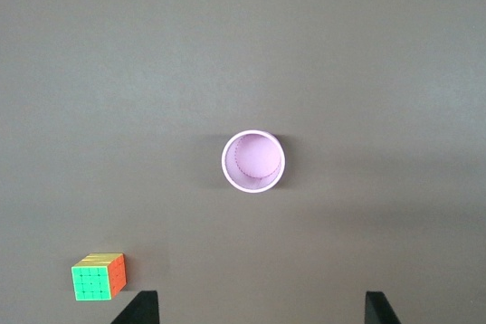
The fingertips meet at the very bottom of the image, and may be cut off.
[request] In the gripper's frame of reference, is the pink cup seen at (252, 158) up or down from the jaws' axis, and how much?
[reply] 62 mm up
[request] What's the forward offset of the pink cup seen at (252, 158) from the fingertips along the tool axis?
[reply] 435 mm
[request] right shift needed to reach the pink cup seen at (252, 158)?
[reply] No
